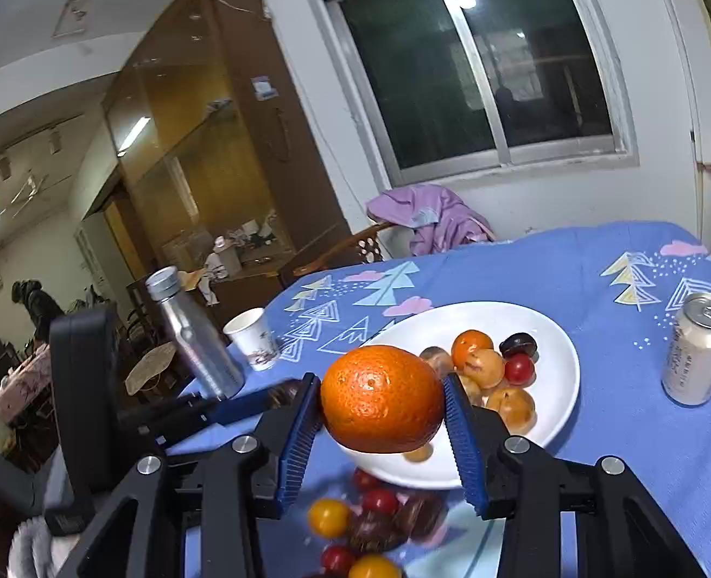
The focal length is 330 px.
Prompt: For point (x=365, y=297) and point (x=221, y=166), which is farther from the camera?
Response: Point (x=221, y=166)

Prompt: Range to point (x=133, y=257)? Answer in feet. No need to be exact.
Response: 12 ft

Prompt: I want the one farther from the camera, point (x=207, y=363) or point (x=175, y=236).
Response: Point (x=175, y=236)

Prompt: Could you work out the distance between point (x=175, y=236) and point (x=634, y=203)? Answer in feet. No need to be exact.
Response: 8 ft

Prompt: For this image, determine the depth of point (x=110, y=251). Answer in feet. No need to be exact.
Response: 12 ft

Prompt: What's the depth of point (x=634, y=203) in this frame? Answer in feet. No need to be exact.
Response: 3 ft

